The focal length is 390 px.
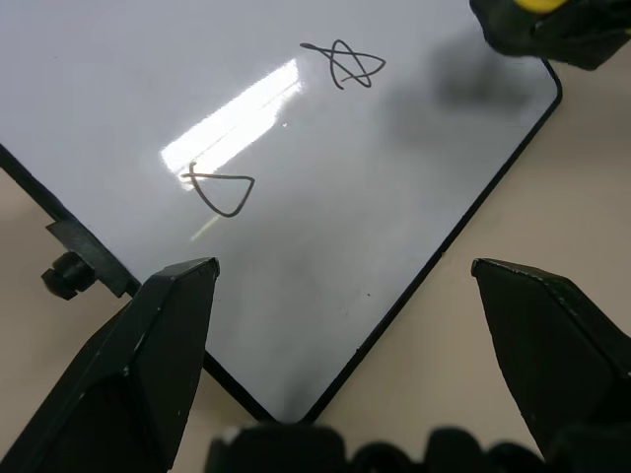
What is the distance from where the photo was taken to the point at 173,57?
143 millimetres

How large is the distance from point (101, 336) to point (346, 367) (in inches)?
4.69

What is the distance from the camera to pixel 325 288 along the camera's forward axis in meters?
0.163

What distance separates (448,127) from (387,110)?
0.040 m

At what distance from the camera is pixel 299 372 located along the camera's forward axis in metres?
0.153

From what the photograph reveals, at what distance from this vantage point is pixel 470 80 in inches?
8.63

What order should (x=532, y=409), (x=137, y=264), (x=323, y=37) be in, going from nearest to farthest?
(x=532, y=409)
(x=137, y=264)
(x=323, y=37)

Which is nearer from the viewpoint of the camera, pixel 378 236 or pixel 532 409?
pixel 532 409

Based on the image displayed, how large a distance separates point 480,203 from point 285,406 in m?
0.152

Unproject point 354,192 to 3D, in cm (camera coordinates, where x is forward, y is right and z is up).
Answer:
(17.8, 1.8, 2.1)

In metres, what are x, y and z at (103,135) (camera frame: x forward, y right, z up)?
(0.125, -0.069, 0.033)

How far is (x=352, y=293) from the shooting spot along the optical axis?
0.171 m

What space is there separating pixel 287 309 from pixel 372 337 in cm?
4.5

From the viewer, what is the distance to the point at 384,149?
7.45 inches

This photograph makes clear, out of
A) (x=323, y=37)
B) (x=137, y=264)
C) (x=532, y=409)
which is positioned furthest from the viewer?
(x=323, y=37)

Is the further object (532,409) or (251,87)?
(251,87)

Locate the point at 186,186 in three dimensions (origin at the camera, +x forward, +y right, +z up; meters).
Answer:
(0.138, -0.045, 0.018)

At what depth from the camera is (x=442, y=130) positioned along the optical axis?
20.8 cm

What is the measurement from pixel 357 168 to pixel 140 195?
3.73 inches

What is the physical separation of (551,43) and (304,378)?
160 mm

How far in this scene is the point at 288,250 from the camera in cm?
15.6

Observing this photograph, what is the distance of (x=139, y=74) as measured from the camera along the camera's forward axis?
0.136 m

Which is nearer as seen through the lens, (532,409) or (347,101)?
(532,409)
